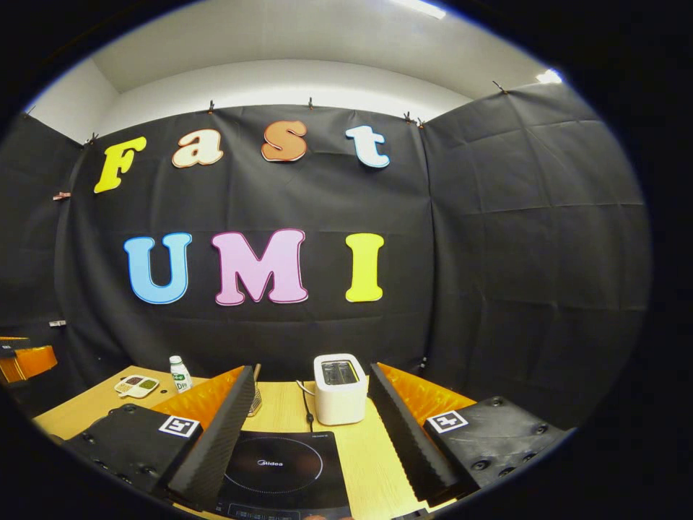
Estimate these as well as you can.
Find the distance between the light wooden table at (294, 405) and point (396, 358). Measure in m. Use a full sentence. The actual distance between the light wooden table at (294, 405) and point (396, 358) is close to 0.630 meters.
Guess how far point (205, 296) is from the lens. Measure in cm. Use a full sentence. The distance between the lens and point (205, 296) is 80.4 centimeters.
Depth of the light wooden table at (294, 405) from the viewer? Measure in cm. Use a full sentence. The camera is separated from the light wooden table at (294, 405) by 57.2 centimeters.
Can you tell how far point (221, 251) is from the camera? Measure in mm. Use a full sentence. The distance between the lens and point (221, 251) is 837 millimeters.
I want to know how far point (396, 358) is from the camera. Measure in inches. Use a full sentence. The distance from the camera to point (396, 358) is 41.2 inches.
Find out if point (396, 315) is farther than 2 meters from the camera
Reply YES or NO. NO.
